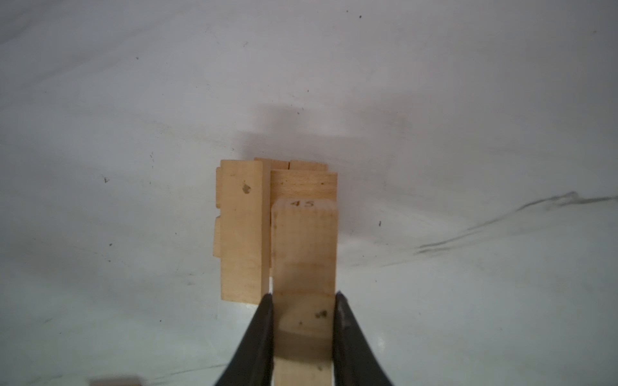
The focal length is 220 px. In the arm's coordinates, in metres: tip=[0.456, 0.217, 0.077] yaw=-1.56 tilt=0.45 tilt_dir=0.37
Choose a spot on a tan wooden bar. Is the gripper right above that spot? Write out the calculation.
Tan wooden bar: at (304, 254)
Where the gripper would land: (299, 306)
Error right in the image ≈ 0.004 m
Error up in the image ≈ 0.026 m
Image right, in the arm's axes = (cos(yaw), sin(yaw)) = (cos(-1.56), sin(-1.56)) = (0.011, -1.000)
Image up, in the arm's axes = (-sin(yaw), cos(yaw)) = (1.000, 0.011)
Move = error right · image right + error up · image up = 0.004 · (0.011, -1.000) + 0.026 · (1.000, 0.011) = (0.026, -0.004) m
Target = tip + move = (0.456, 0.217) + (0.026, -0.004) = (0.482, 0.213) m
Distance to move = √(0.026² + (-0.004)²) = 0.026 m
Lined up (within 0.02 m)? 0.026 ≥ 0.02, so no
